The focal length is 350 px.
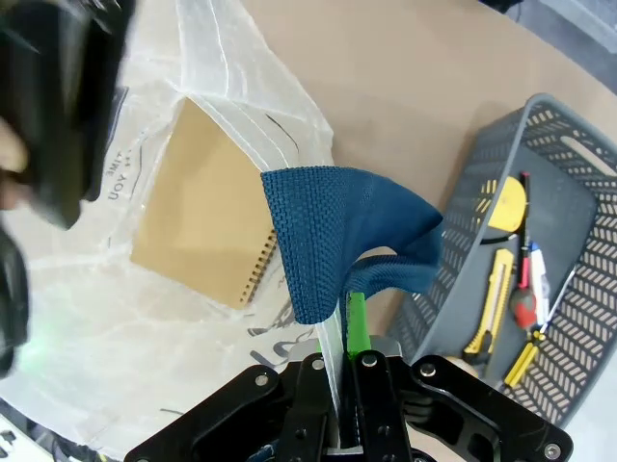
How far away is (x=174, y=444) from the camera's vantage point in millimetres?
74

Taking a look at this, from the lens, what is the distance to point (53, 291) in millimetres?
388

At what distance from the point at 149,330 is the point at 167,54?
0.335 metres

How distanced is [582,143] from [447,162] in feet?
0.499

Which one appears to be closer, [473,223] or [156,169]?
[473,223]

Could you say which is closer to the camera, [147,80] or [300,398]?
[300,398]

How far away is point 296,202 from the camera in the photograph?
90 millimetres

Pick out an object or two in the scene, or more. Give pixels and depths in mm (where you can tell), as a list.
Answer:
- yellow utility knife (493, 299): 366 mm
- yellow tape measure (507, 200)

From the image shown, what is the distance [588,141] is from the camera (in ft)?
0.739

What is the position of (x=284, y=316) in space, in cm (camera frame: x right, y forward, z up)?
(-2.8, 39.1, -9.0)

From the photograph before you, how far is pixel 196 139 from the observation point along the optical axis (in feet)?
1.157

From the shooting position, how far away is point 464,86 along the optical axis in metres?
0.341

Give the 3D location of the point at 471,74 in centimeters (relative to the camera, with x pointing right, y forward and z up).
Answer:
(18.5, 33.8, 18.5)

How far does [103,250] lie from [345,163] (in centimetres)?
30.9

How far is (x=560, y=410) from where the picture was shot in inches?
10.91

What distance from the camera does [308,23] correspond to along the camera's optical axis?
1.108ft

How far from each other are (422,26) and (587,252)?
1.124 ft

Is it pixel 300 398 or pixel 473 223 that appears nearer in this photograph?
pixel 300 398
